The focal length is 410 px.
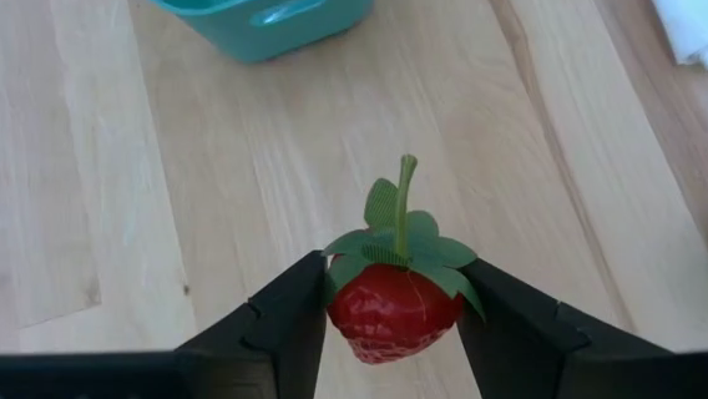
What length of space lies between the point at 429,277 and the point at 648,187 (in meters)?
0.151

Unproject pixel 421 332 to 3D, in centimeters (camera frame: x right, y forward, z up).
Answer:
(1.4, 8.0, -2.6)

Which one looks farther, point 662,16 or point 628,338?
point 662,16

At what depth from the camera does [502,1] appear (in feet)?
0.657

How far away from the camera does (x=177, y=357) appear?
0.036m

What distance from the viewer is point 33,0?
0.778ft

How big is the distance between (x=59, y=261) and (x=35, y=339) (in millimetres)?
40

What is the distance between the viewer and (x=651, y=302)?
169 mm

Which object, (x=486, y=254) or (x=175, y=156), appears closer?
(x=486, y=254)

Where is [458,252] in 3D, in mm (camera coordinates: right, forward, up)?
(25, 97, -13)

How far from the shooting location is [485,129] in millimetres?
191

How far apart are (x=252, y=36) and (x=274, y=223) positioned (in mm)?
85

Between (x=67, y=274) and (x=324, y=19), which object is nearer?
(x=324, y=19)

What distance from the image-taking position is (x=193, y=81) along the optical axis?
215 millimetres

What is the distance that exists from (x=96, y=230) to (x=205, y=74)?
98 millimetres

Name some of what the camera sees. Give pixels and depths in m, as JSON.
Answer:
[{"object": "small red toy strawberry", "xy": [389, 317], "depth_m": 0.078}]

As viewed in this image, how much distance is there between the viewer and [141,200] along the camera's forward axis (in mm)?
206

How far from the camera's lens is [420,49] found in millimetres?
202
